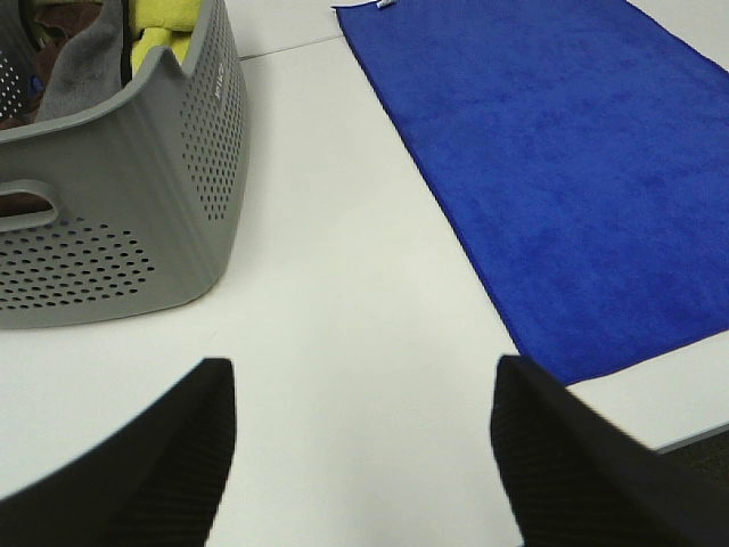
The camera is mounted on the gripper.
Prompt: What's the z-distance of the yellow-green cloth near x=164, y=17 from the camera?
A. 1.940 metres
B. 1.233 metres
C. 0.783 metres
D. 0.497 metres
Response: D

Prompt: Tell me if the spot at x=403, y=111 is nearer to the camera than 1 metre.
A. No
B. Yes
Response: B

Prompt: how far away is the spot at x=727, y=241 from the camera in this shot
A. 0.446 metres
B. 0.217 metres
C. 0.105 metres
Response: A

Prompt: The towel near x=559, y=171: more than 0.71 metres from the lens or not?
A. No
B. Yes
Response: A

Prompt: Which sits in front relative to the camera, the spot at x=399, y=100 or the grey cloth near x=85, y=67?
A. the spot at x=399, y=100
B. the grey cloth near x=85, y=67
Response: B

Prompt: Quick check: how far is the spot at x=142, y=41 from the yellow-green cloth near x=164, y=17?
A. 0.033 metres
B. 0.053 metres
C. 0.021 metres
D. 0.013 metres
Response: A

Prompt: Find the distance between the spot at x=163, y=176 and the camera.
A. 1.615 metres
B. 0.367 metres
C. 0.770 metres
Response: B

